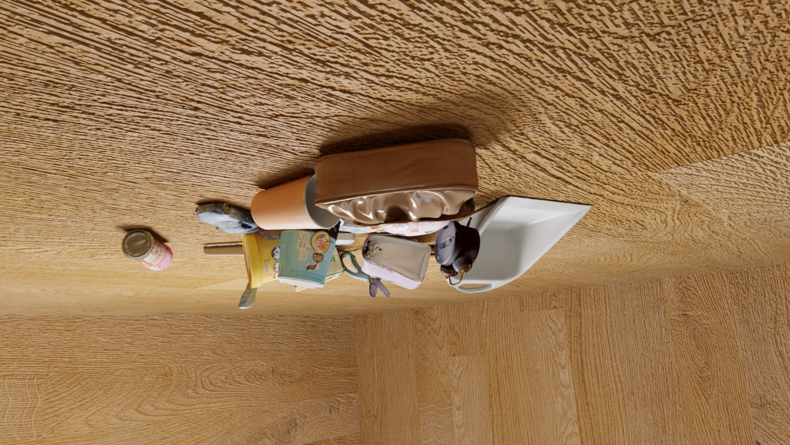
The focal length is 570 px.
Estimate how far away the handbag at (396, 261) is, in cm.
125.8
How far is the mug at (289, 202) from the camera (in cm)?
80.8
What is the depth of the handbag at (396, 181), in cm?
70.6
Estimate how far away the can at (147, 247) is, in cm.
109.0
